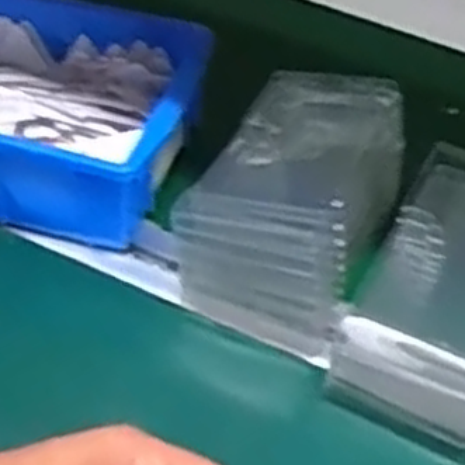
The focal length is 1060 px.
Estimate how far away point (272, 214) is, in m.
0.51
